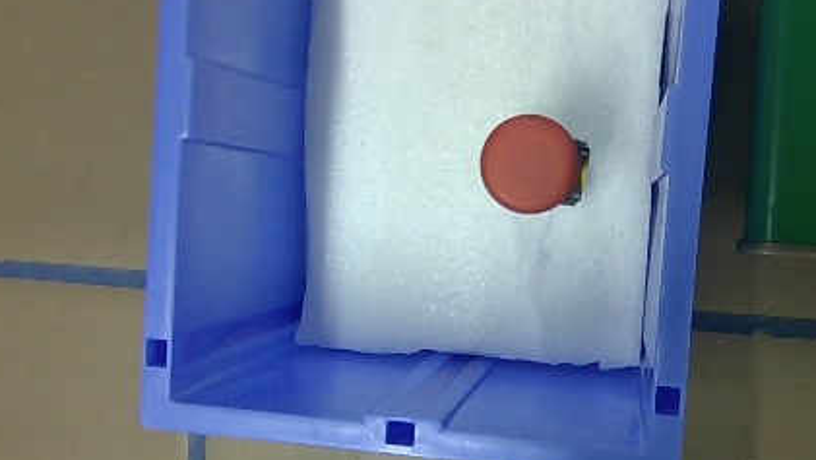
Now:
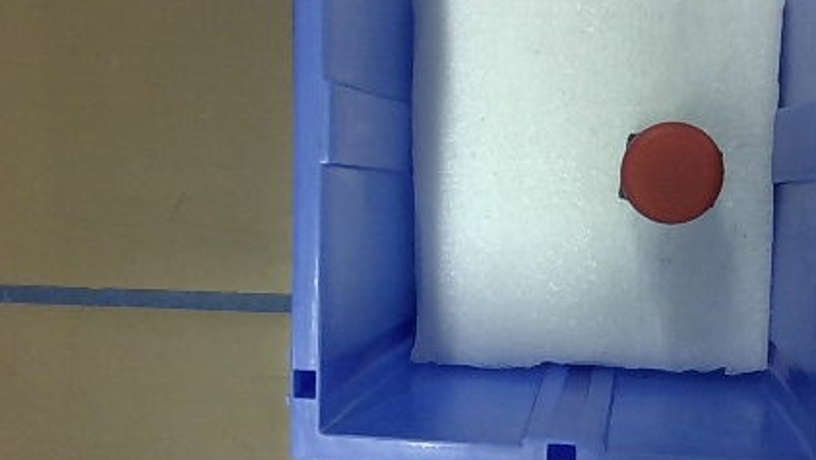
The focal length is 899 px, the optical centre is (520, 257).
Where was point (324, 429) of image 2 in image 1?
[175, 398]
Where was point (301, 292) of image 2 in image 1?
[156, 262]
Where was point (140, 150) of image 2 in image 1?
[48, 126]
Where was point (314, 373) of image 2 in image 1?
[166, 342]
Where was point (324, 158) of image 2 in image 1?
[184, 133]
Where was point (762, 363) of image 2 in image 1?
[635, 359]
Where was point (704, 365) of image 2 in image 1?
[578, 359]
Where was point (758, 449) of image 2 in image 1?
[595, 435]
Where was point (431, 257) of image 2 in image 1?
[318, 241]
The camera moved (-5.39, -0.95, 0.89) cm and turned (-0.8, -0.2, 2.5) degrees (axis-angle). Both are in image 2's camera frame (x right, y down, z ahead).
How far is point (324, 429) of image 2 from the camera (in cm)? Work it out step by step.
In image 1: (175, 398)
Lens distortion: small
With the camera's turn undone = (175, 398) rotated by (0.8, 0.2, -2.5) degrees = (186, 400)
Disparity in x = 186 - 324 = -138 px
Pixels from centre = 186 - 520 = -334 px
Depth = (focal length * move right - pixels from centre * move ahead) / disparity = (899 * (-5.39) - (-334) * 0.89) / (-138) = (-4845.61 - (-297.26)) / (-138) = -4548.35 / (-138) = 33.0 cm
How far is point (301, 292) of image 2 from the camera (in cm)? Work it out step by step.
In image 1: (156, 262)
Lens distortion: small
With the camera's turn undone = (156, 262) rotated by (0.8, 0.2, -2.5) degrees = (160, 265)
Disparity in x = 160 - 301 = -141 px
Pixels from centre = 160 - 520 = -360 px
Depth = (focal length * move right - pixels from centre * move ahead) / disparity = (899 * (-5.39) - (-360) * 0.89) / (-141) = (-4845.61 - (-320.4)) / (-141) = -4525.21 / (-141) = 32.1 cm
